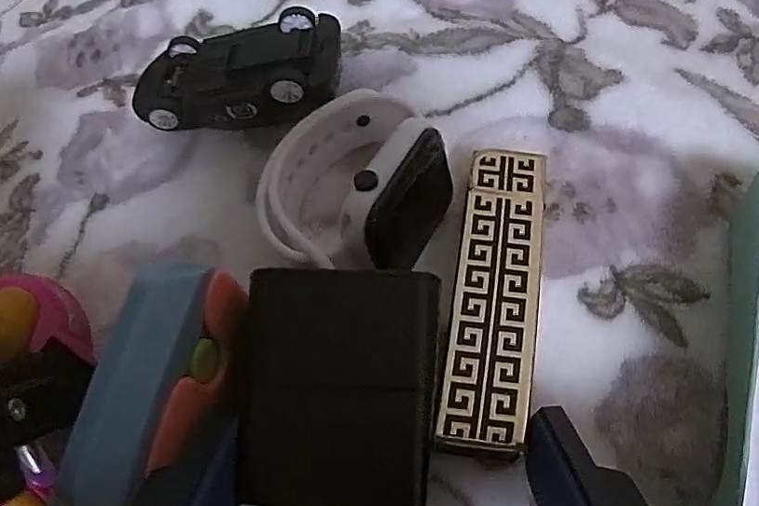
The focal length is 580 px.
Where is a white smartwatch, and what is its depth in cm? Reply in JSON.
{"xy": [364, 191], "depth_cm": 12.7}
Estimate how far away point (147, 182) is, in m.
0.180
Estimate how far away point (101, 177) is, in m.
0.185
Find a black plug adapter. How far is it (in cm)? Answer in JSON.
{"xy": [340, 387], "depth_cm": 10.9}
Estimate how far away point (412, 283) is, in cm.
11.6
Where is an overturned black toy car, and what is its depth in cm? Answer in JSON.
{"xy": [242, 75], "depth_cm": 16.7}
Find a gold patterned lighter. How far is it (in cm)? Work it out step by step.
Pixel: (489, 298)
Edge pixels: (453, 297), (538, 308)
Size in the image = √((538 − 453)² + (308 − 297)²) = 86 px
Actual size ≈ 2.0 cm
Depth = focal length × actual size / size in the image = 580 × 2.0 / 86 = 13.5 cm
